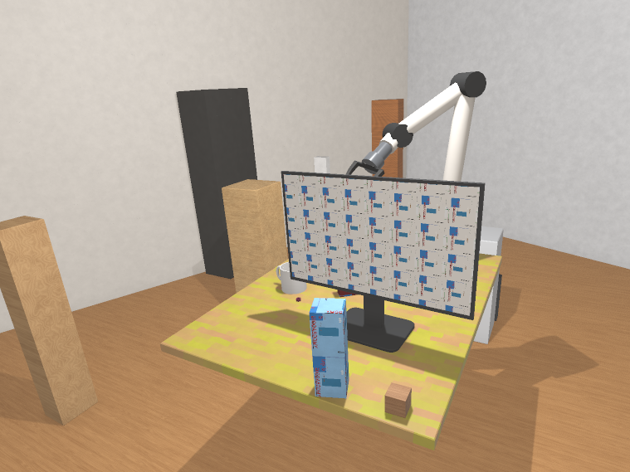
the cube at (398, 400) distance from lens ... 88.4 cm.
more distant: the box at (329, 347) or the monitor at (385, 245) ... The monitor.
farther from lens, the point at (324, 343) or the point at (243, 242) ... The point at (243, 242).
the point at (472, 394) depth ... 208.8 cm.
the point at (345, 333) z-depth ... 94.1 cm.
viewer distance to the point at (284, 254) ... 274.4 cm.
